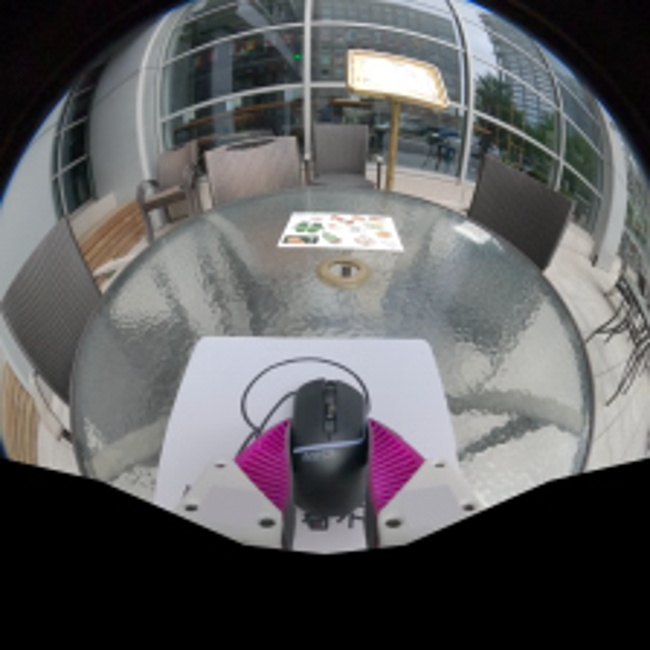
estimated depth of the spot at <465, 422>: 20.3 centimetres
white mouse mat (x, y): <233, 401>
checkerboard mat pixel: not in frame
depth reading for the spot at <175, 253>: 42.5 centimetres
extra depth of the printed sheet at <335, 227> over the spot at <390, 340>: 19.4 centimetres
